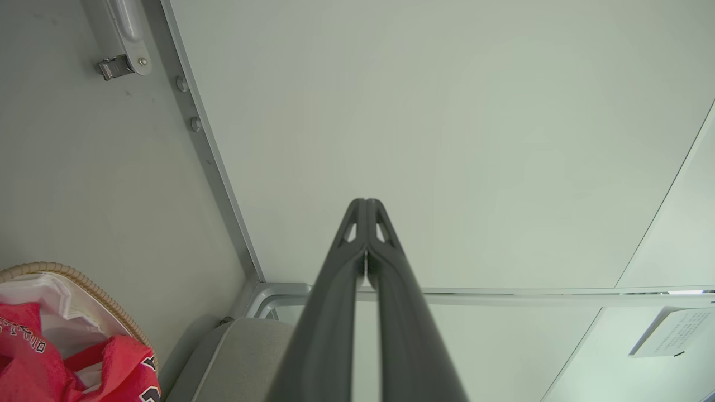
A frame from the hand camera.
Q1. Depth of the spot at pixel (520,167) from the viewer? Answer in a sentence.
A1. That's 0.620 m.

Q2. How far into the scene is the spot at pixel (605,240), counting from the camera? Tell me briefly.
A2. About 0.705 m.

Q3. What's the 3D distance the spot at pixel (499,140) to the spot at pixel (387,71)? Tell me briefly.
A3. Looks like 0.284 m.

